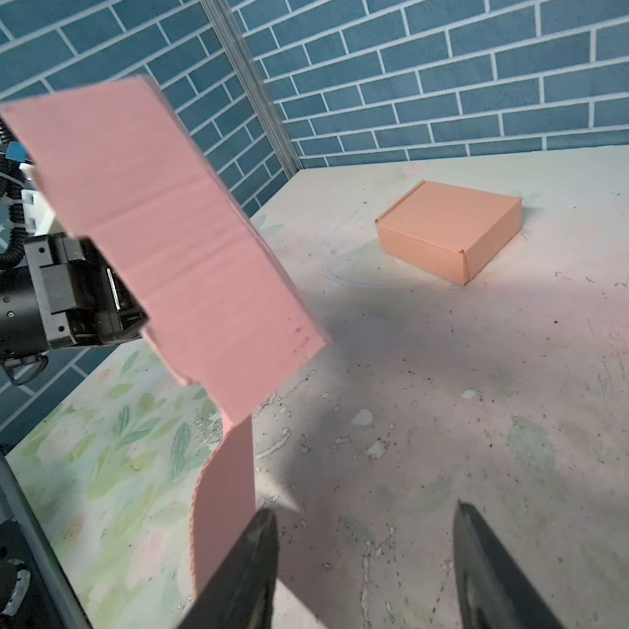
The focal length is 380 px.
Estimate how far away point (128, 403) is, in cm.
51.9
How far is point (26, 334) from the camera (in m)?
0.249
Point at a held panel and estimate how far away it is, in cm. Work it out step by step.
Position in the image: (159, 233)
Opposite edges: (112, 268), (226, 189)
Size in pixels = √((226 - 112)² + (268 - 189)²) = 139 px
Real size ≈ 4.1 cm
Depth = focal length · real size / size in pixels = 380 · 4.1 / 139 = 11.2 cm
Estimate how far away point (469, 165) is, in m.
0.615
